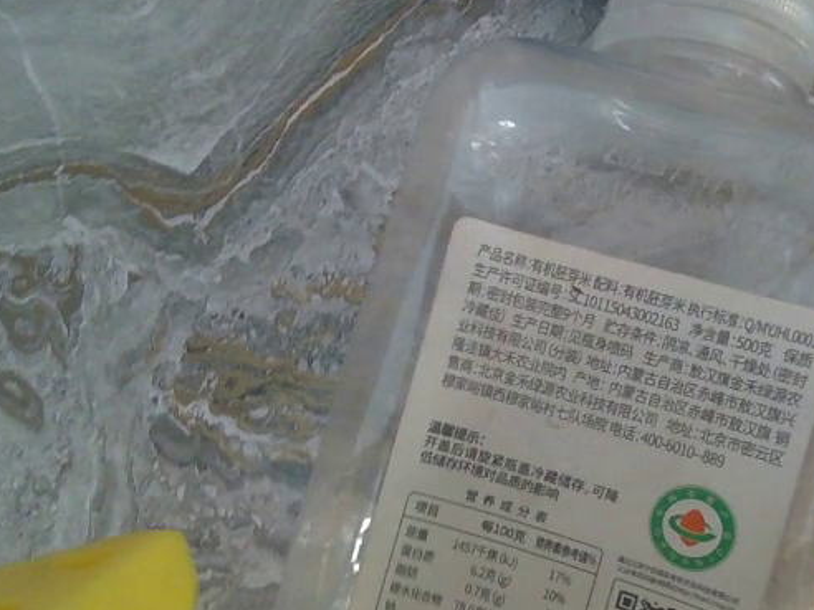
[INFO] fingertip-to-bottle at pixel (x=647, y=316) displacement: right 2.1 centimeters, up 3.1 centimeters and forward 2.0 centimeters
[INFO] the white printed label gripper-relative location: right 1.5 centimeters, up 1.7 centimeters and forward 1.5 centimeters
